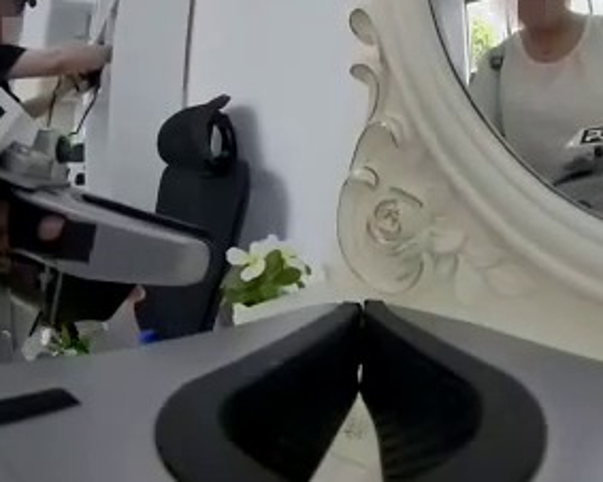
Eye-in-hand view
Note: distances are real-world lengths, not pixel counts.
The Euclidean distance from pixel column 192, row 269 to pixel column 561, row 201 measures 252 millimeters.
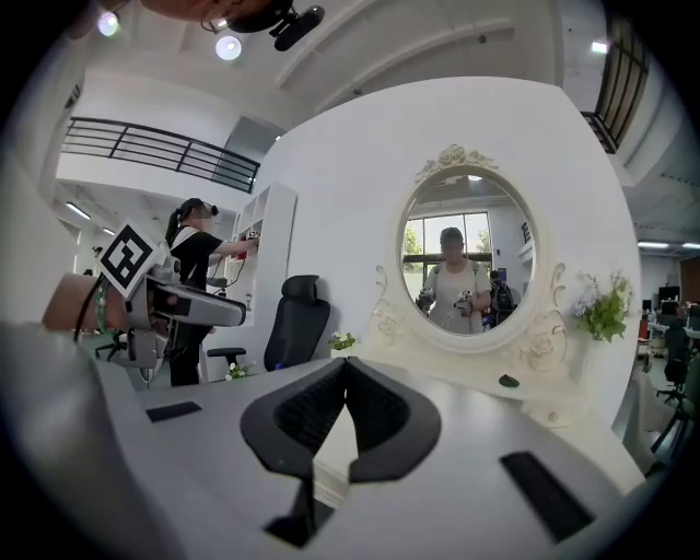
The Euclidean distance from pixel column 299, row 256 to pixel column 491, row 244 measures 1147 millimeters.
